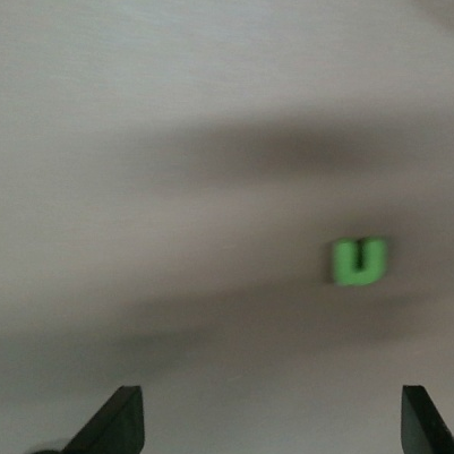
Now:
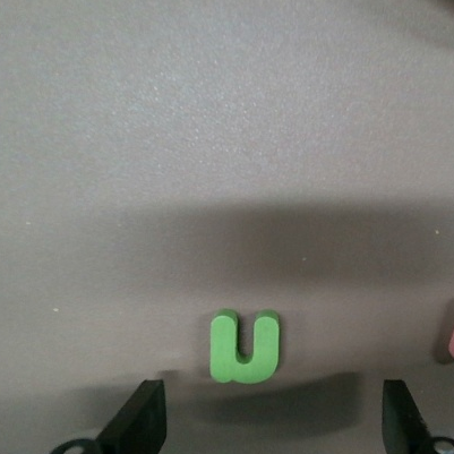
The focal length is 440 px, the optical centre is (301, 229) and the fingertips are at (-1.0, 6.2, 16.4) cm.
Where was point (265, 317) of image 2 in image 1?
[375, 241]
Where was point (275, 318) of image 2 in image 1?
[384, 241]
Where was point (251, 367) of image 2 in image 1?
[363, 275]
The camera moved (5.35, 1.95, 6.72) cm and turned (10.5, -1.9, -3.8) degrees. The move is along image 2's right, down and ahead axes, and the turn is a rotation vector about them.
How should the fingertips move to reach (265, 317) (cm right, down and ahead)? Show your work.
Same point in image 1: (375, 241)
Lens distortion: small
Without the rotation = (375, 241) rotated by (-10.5, 1.9, 3.8) degrees = (388, 329)
Parallax in x = 388 − 265 = 123 px
Pixels from centre = 388 − 301 = 87 px
Depth = (focal length × move right − pixels from centre × move ahead) ÷ parallax = (440 × 5.35 − 87 × 6.72) ÷ 123 = (2354 − 584.64) ÷ 123 = 1769.36 ÷ 123 = 14.4 cm
Right of the camera = (x − centre x) × depth ÷ focal length = (265 − 301) × 14.4 ÷ 440 = -1.2 cm
Down from the camera = (y − centre y) × depth ÷ focal length = (317 − 229) × 14.4 ÷ 440 = 2.9 cm
Offset = (right, down, depth) − fingertips = (-1.2, 2.9, 14.4) − (-1.0, 6.2, 16.4) = (-0.2, -3.3, -2.0) cm
Would closing now pinch that exact spot? no
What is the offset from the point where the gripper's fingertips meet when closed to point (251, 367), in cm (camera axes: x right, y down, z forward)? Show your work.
Same point in image 1: (363, 275)
Lens distortion: small
Without the rotation = (363, 275) rotated by (-10.5, 1.9, 3.8) degrees = (375, 364)
Parallax in x = 375 − 251 = 124 px
Pixels from centre = 375 − 301 = 74 px
Depth = (focal length × move right − pixels from centre × move ahead) ÷ parallax = (440 × 5.35 − 74 × 6.72) ÷ 124 = (2354 − 497.28) ÷ 124 = 1856.72 ÷ 124 = 15.0 cm
Right of the camera = (x − centre x) × depth ÷ focal length = (251 − 301) × 15.0 ÷ 440 = -1.7 cm
Down from the camera = (y − centre y) × depth ÷ focal length = (367 − 229) × 15.0 ÷ 440 = 4.7 cm
Offset = (right, down, depth) − fingertips = (-1.7, 4.7, 15.0) − (-1.0, 6.2, 16.4) = (-0.7, -1.5, -1.4) cm
Would closing now pinch that exact spot? maybe
